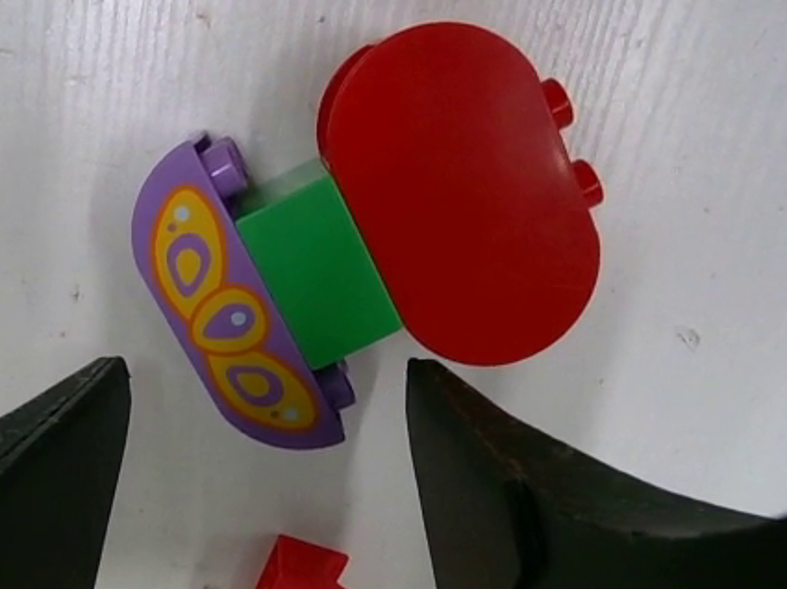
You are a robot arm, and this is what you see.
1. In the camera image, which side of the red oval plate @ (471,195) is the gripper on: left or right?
Left
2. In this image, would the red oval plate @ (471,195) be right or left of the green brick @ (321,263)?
Right
